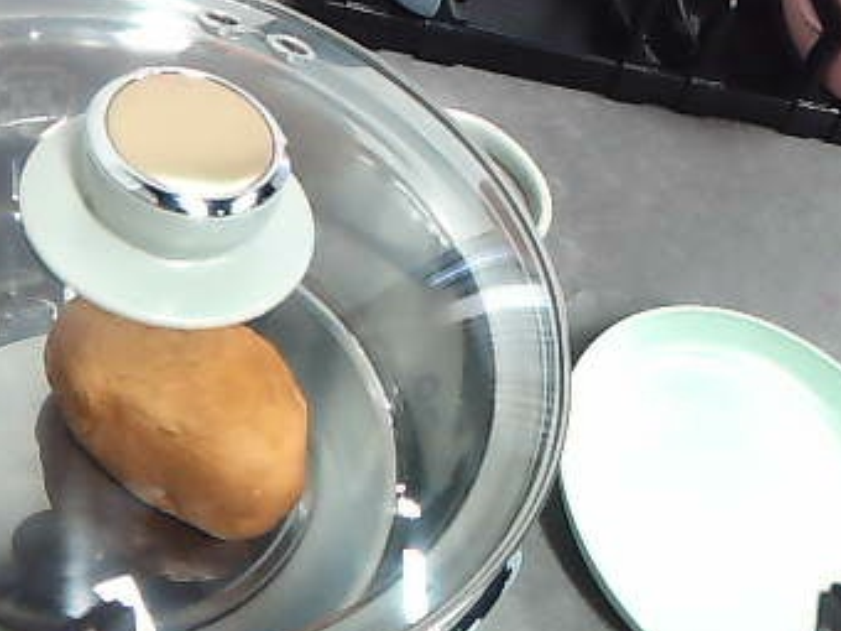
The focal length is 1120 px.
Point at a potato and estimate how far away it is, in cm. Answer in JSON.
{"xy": [191, 414], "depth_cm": 33.0}
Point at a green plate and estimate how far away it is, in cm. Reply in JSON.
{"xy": [740, 476], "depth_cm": 54.0}
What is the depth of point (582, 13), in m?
0.696
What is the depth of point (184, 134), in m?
0.264
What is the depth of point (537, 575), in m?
0.467
